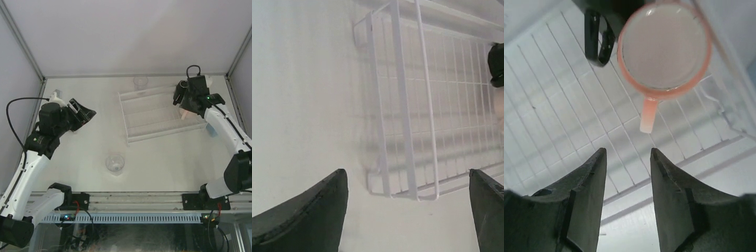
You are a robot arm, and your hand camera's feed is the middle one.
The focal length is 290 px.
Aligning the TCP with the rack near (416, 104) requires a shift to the right.
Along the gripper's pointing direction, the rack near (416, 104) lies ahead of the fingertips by 11 inches.
